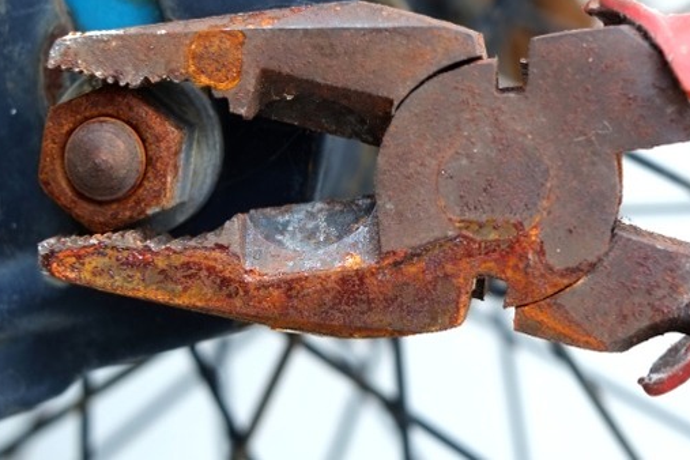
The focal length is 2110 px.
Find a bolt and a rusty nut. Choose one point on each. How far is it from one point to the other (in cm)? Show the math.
Bolt: pixel (105, 159), depth ≈ 24.4 cm
Rusty nut: pixel (110, 158), depth ≈ 24.4 cm
Gap in the image plane ≈ 0.1 cm
Depth gap = 24.4 - 24.4 = 0.0 cm
Distance = sqrt(gap in the image plane^2 + depth gap^2) = sqrt(0.1^2 + 0.0^2) = 0.1 cm
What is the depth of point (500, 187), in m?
0.24
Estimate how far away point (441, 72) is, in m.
0.24
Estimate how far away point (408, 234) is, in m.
0.24
